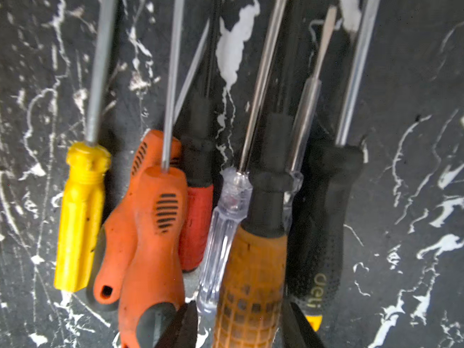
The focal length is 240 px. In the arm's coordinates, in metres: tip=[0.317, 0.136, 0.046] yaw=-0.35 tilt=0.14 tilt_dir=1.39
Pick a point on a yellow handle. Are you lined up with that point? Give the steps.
Yellow handle: pixel (81, 218)
Going straight down, the gripper lands at: (241, 315)
Error right in the picture: about -0.071 m
Error up in the picture: about 0.029 m
Picture right, in the arm's axes = (cos(yaw), sin(yaw)) = (cos(-0.35), sin(-0.35)) = (0.939, -0.343)
Picture up, in the arm's axes = (-sin(yaw), cos(yaw)) = (0.343, 0.939)
Move = error right * picture right + error up * picture up = -0.071 * (0.939, -0.343) + 0.029 * (0.343, 0.939) = (-0.057, 0.052) m
Goal = tip + move = (0.317, 0.136) + (-0.057, 0.052) = (0.260, 0.188) m
Distance to move = sqrt((-0.057)^2 + 0.052^2) = 0.077 m
Lined up (within 0.02 m)? 0.077 >= 0.02, so no
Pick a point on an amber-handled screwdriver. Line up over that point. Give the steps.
Amber-handled screwdriver: pixel (251, 295)
Going straight down, the gripper lands at: (241, 315)
Error right in the picture: about 0.003 m
Error up in the picture: about 0.012 m
Picture right, in the arm's axes = (cos(yaw), sin(yaw)) = (cos(-0.35), sin(-0.35)) = (0.939, -0.343)
Picture up, in the arm's axes = (-sin(yaw), cos(yaw)) = (0.343, 0.939)
Move = error right * picture right + error up * picture up = 0.003 * (0.939, -0.343) + 0.012 * (0.343, 0.939) = (0.007, 0.010) m
Goal = tip + move = (0.317, 0.136) + (0.007, 0.010) = (0.324, 0.146) m
Distance to move = sqrt(0.007^2 + 0.010^2) = 0.012 m
Lined up before the move (within 0.02 m)? 0.012 < 0.02, so yes
